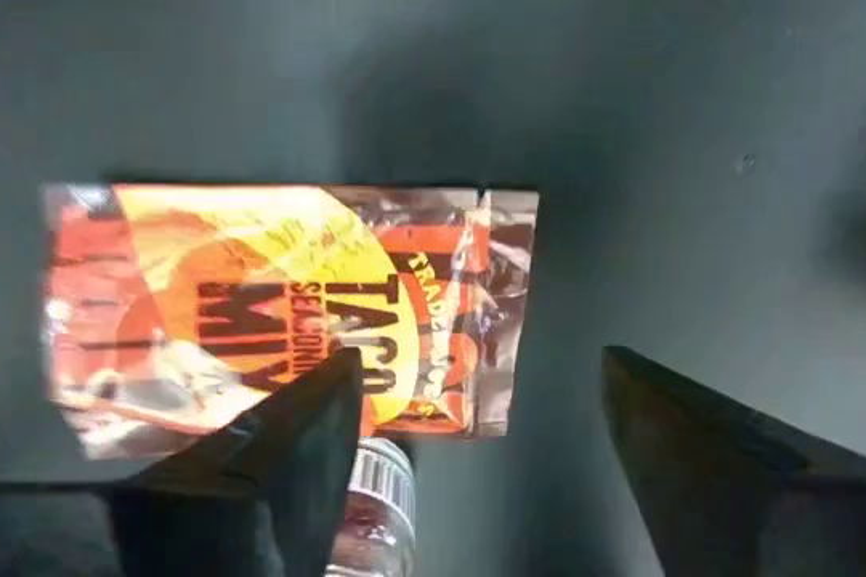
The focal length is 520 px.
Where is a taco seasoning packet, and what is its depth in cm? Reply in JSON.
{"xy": [278, 313], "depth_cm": 14.1}
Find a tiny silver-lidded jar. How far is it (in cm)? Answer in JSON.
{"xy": [371, 512], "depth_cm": 13.8}
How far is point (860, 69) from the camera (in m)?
0.134
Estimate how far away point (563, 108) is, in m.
0.134
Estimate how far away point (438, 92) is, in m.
0.132
